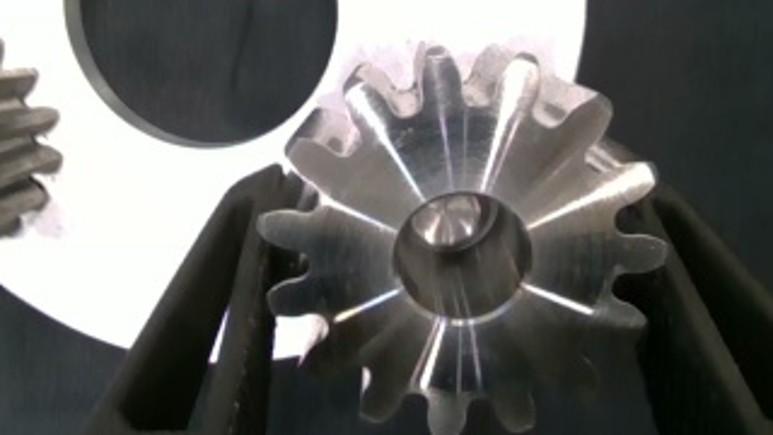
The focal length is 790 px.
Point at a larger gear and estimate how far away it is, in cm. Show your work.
Location: (467, 250)
Edges: (345, 368), (595, 95)
Span in the image = sqrt((595 - 345)^2 + (368 - 95)^2) = 370 px
Physical span ≈ 4.5 cm
Depth = focal length * physical span / span in the image = 790 * 4.5 / 370 = 9.6 cm
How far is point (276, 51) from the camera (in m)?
0.149
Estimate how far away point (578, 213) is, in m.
0.093
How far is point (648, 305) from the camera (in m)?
0.100
